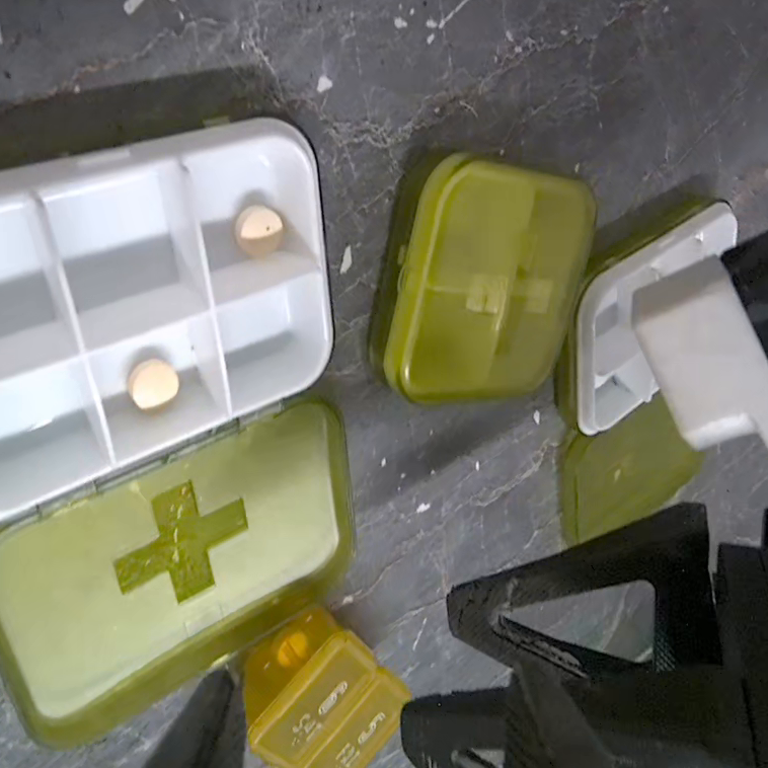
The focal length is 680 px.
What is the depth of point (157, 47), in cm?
14.4
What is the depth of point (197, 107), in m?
0.15
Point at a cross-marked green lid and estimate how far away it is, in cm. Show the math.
Position in the image: (493, 230)
Opposite edges: (459, 399), (506, 165)
Size in the image = √((506 − 459)² + (399 − 165)²) = 239 px
Real size ≈ 6.6 cm
Depth = focal length × real size ÷ size in the image = 680 × 6.6 ÷ 239 = 18.8 cm
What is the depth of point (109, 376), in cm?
14.4
